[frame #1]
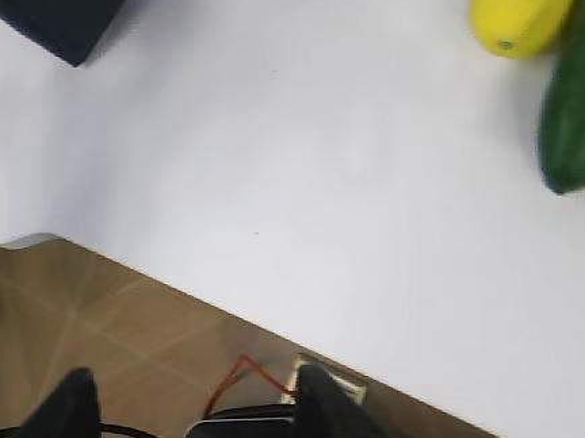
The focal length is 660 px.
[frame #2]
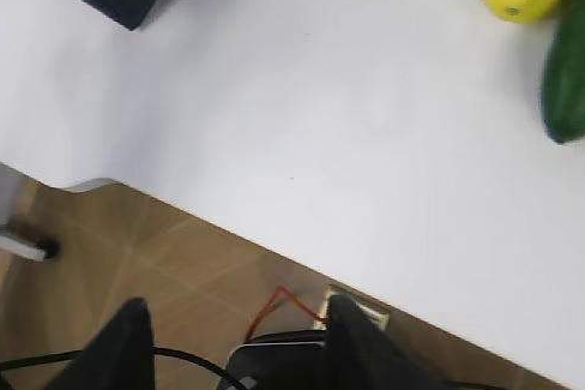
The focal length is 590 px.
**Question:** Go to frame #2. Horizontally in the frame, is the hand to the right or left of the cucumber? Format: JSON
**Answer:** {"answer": "left"}

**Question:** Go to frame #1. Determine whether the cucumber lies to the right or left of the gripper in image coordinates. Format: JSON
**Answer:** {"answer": "right"}

